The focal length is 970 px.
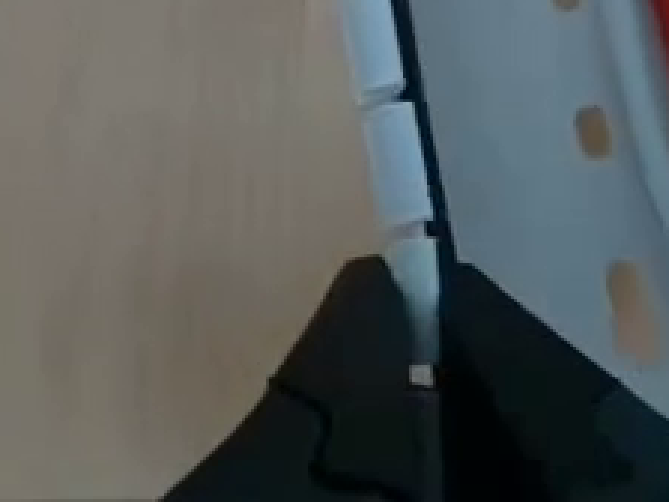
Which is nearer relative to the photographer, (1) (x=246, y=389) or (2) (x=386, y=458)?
(2) (x=386, y=458)

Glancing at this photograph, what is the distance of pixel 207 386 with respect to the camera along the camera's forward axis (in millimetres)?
174

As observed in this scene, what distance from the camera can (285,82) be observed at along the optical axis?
17.1cm

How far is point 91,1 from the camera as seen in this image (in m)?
0.175

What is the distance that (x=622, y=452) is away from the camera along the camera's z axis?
0.217ft

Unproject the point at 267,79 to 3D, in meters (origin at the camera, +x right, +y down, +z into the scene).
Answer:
(-0.012, -0.031, 0.172)

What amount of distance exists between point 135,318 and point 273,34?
5.6 cm

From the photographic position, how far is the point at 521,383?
0.250 ft

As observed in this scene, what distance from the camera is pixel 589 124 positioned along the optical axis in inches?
5.79

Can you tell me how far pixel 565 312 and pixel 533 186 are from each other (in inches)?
0.76

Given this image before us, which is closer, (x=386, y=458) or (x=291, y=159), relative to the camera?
(x=386, y=458)

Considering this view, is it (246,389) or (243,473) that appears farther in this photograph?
(246,389)

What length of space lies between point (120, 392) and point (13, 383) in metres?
0.020

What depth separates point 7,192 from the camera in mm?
178

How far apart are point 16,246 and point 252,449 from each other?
123 mm

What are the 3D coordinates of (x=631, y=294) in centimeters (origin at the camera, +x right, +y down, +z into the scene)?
(4.4, 0.6, 14.7)

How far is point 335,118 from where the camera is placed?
0.559ft

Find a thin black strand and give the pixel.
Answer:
[407, 31]
